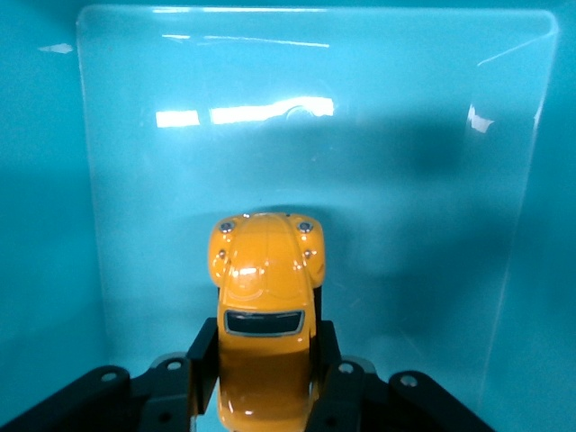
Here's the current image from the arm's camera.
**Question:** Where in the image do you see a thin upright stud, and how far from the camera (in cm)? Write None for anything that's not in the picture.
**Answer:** None

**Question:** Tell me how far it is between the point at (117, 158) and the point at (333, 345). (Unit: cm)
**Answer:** Measured in 3D, the distance from the point at (117, 158) to the point at (333, 345) is 14 cm.

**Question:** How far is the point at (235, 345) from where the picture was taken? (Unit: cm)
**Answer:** The distance from the camera to the point at (235, 345) is 13 cm.

